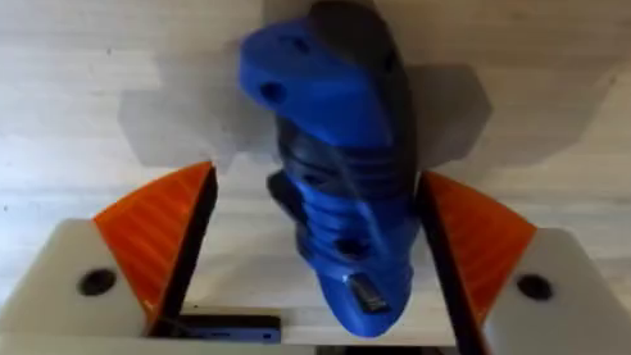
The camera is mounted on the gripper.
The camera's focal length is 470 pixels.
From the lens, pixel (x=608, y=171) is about 0.23 metres away.
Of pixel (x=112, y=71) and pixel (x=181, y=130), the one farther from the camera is pixel (x=181, y=130).
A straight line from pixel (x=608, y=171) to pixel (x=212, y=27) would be 0.19 metres long.
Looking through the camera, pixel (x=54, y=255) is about 0.15 metres away.
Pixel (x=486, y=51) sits 0.17 metres from the camera.
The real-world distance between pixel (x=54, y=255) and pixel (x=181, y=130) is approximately 0.07 metres.
